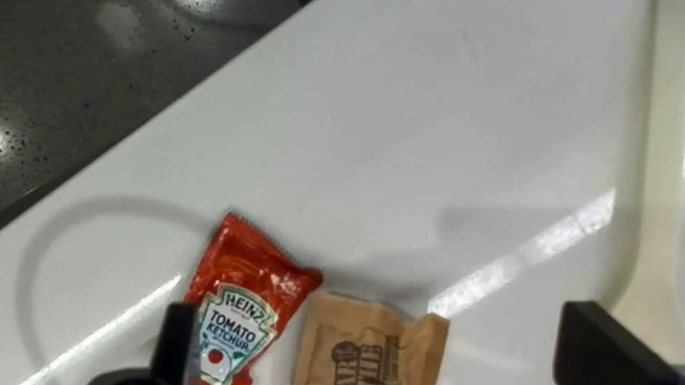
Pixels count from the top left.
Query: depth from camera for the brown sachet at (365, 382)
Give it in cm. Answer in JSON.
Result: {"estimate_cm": 23.5}
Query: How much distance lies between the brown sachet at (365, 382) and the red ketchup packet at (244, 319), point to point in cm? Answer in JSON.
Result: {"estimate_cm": 4.9}
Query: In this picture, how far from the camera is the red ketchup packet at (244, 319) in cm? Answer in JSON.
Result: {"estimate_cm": 22.9}
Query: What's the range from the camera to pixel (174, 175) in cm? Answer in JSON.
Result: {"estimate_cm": 22.6}
